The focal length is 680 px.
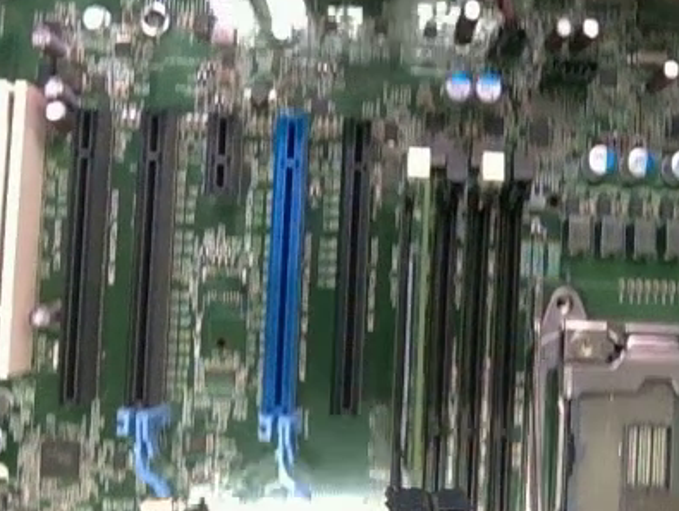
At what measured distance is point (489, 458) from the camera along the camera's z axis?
0.209 meters

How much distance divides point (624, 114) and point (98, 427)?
0.636 ft

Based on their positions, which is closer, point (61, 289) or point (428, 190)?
point (428, 190)

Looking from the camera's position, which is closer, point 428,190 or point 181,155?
point 428,190

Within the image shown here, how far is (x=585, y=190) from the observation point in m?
0.212

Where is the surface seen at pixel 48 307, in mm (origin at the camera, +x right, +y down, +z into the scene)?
(-88, 16, 213)

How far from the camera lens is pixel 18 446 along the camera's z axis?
0.217m

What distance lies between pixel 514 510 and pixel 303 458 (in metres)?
0.068

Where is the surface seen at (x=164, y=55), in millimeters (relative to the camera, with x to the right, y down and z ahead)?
(-55, -63, 219)

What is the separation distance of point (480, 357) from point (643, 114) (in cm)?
9.5

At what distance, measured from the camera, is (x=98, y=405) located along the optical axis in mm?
216

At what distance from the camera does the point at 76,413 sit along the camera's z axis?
0.216 metres

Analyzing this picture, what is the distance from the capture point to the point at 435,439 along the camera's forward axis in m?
0.210

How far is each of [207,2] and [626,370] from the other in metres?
0.175

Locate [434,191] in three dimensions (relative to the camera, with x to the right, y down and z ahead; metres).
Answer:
(0.030, -0.020, 0.209)

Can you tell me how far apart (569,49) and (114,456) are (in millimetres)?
192

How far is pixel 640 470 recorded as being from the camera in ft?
0.674

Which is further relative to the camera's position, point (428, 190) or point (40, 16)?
point (40, 16)

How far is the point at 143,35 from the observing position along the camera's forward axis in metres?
0.220

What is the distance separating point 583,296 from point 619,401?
0.114 ft

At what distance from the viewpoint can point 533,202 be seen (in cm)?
21.2
